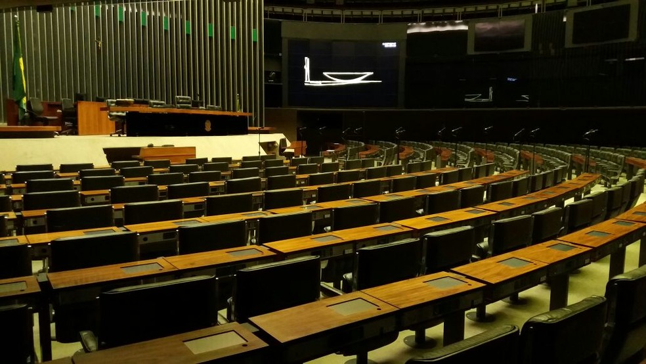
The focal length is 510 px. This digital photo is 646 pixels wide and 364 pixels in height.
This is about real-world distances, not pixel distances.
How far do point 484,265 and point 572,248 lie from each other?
2.77ft

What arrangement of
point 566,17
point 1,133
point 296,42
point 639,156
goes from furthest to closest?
point 296,42 → point 566,17 → point 639,156 → point 1,133

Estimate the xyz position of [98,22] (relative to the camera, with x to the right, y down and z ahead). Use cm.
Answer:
(-689, -490, 1554)

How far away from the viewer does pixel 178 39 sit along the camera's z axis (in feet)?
57.4

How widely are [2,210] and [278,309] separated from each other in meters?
3.61

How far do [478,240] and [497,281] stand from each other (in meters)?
2.40

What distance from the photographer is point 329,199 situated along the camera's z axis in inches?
230

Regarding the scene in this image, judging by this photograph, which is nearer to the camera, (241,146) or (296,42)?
(241,146)

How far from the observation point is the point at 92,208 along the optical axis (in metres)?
4.31

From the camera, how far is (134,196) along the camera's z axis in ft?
17.7

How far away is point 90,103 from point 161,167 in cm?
453

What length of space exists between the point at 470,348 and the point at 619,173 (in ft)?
31.2

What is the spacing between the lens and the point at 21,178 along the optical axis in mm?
6836

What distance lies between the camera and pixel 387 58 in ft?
67.4

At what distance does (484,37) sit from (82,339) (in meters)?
18.7

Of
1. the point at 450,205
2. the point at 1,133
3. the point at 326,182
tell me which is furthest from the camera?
the point at 1,133

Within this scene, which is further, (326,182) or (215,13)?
(215,13)

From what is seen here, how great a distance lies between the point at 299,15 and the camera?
70.3 feet

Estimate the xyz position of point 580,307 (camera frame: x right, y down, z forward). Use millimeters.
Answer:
(1044, 510, 2055)

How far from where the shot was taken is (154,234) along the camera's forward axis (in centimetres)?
374

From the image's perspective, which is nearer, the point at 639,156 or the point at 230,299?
the point at 230,299

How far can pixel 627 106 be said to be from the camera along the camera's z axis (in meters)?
15.8

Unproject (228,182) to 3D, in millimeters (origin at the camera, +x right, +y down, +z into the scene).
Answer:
(-1140, 4, 6094)
